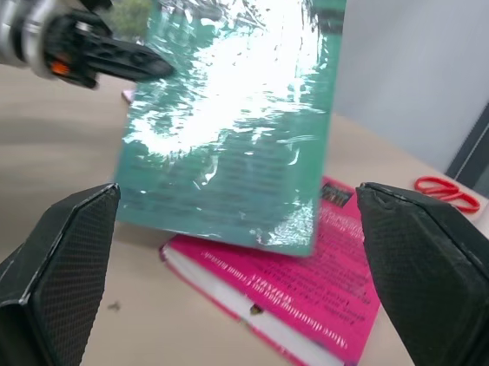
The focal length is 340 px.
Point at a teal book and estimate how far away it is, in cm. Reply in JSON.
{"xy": [225, 140], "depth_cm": 27.0}
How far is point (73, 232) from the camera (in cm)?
7.1
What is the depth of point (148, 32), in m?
0.288
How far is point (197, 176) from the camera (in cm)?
26.3
